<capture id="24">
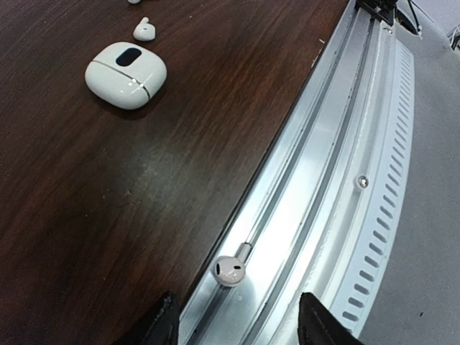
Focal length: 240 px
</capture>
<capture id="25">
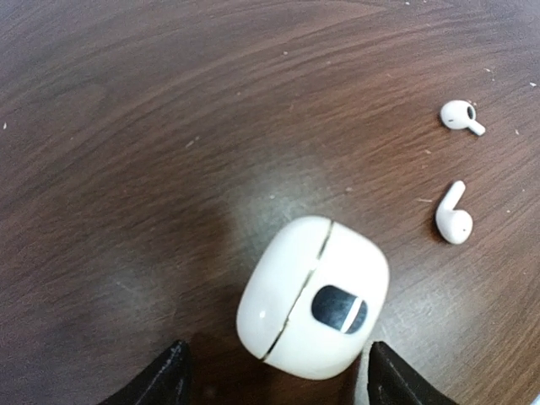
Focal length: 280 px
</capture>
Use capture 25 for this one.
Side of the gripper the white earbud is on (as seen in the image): right
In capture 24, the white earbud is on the left.
